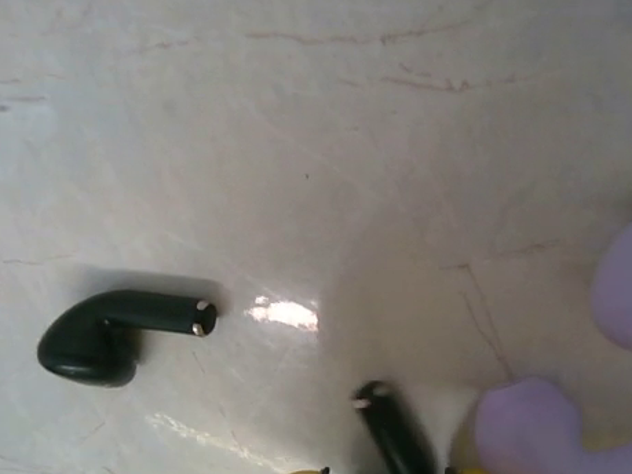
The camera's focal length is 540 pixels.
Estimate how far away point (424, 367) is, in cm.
8.5
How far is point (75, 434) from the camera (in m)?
0.117
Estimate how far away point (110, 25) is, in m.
0.075
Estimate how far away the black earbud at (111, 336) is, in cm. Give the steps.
Real span ≈ 2.6 cm
Opposite edges: (53, 372), (180, 296)
Span in the image = sqrt((180 - 53)^2 + (372 - 296)^2) = 148 px
Depth = focal length * real span / span in the image = 540 * 2.6 / 148 = 9.5 cm
